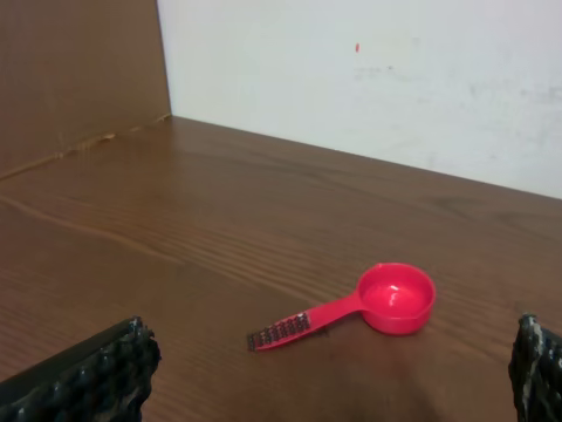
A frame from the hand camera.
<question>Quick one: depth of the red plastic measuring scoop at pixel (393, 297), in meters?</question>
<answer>About 0.338 m.</answer>
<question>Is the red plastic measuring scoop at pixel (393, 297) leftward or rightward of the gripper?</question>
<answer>Right.</answer>
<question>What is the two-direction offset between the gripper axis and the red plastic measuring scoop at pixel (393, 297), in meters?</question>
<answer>Right: 0.050 m, down: 0.145 m.</answer>
